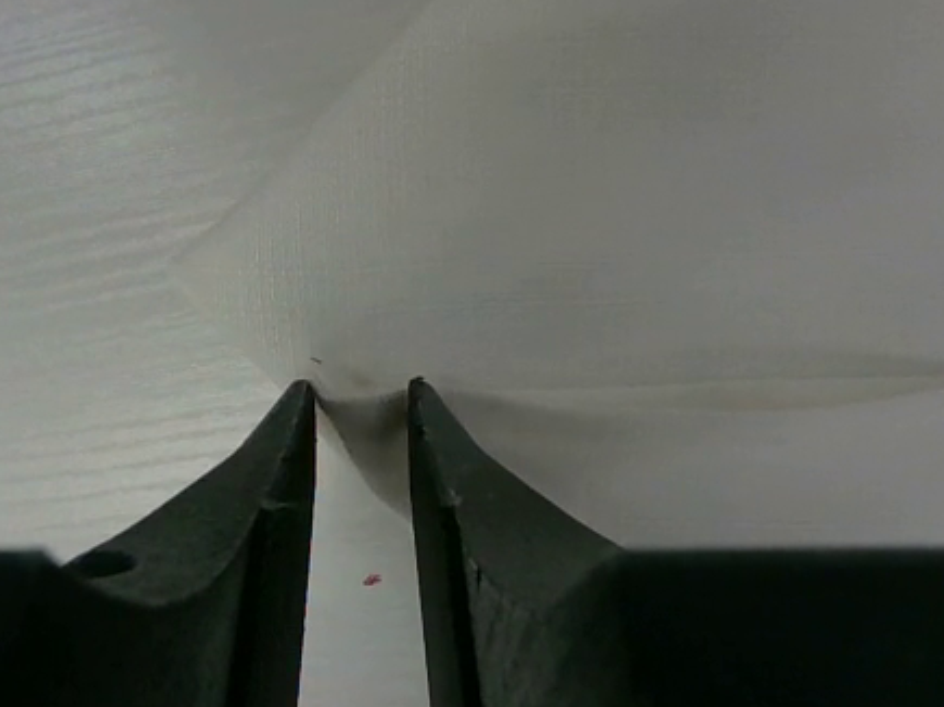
How much more must the gripper move forward for its fingers to be level with the white napkin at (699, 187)? (Unit: m) Tell me briefly.
0.035 m or so.
Relative to the hand, does the white napkin fall on the left or right? Tell me briefly.
Right, that's it.
